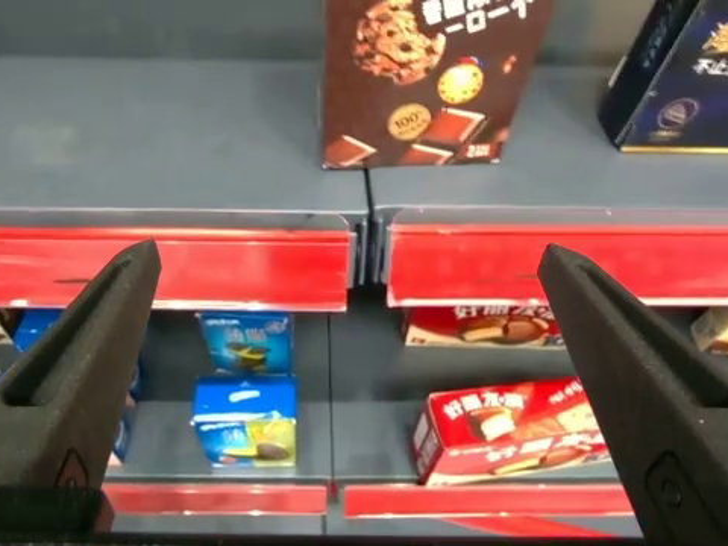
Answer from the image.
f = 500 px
quick q: the red strip at <214, 266> under 6 inches from the cam? Answer yes or no. -> no
So how far away from us is pixel <621, 329> in this picture? Report lengths in inches. -> 3.7
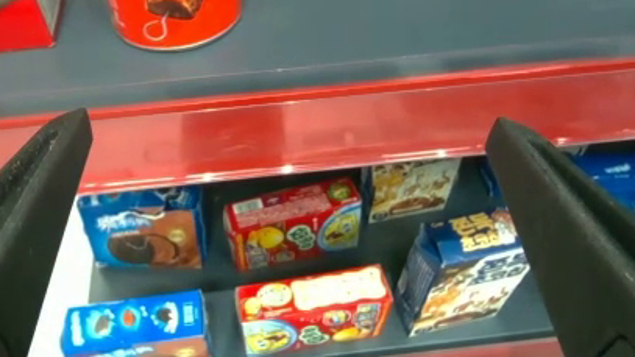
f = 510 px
quick q: pixel <376, 91> under 20 inches from the cam? Answer yes or no. -> yes
So how far away from us is pixel <478, 261> in this picture? Report lengths in inches. -> 19.9
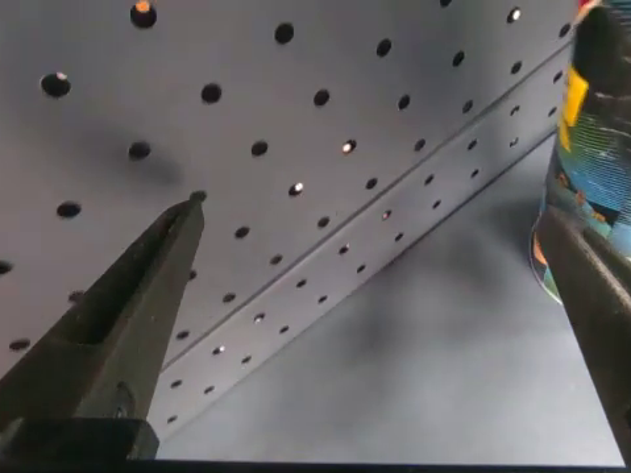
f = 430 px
quick q: pixel <200, 394> under 4 inches from the cam? Answer yes or no. -> no
So how far away from us is pixel <601, 303> in this picture? Report lengths in inches. -> 3.6
